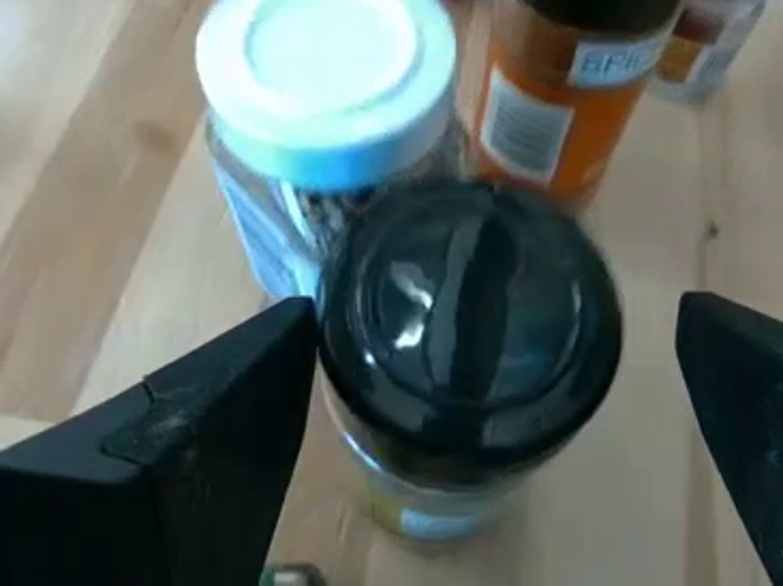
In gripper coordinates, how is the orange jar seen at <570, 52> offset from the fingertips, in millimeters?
right by 23 millimeters, up by 34 millimeters, forward by 69 millimeters
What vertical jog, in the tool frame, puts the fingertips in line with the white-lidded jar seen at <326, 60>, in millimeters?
up by 39 millimeters
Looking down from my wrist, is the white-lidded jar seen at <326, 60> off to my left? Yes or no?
yes
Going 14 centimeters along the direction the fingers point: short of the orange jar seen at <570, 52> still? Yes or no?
no
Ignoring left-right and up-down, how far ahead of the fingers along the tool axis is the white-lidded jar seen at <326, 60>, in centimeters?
about 2.1 centimeters
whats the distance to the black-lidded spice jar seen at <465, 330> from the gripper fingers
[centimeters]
about 1.8 centimeters
